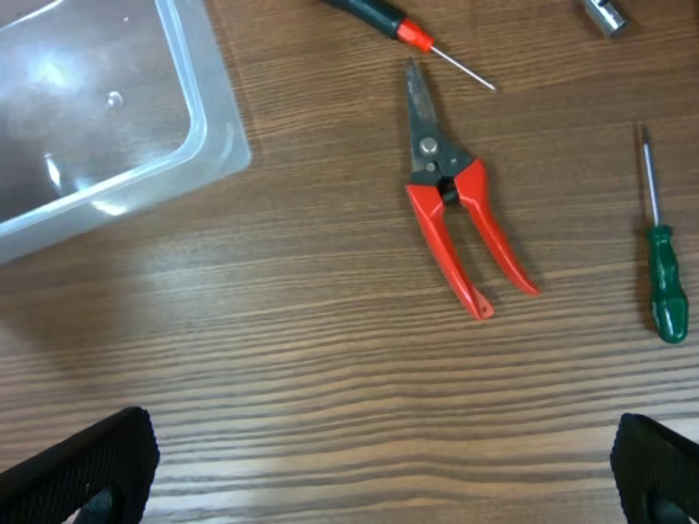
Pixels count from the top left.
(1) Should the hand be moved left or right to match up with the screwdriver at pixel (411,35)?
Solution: right
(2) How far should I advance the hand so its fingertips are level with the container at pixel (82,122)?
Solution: roughly 27.7 cm
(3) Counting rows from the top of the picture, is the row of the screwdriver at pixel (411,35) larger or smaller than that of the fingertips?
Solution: smaller
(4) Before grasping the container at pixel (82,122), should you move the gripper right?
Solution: no
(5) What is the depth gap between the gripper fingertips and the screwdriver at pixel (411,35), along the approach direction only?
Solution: roughly 26.2 cm
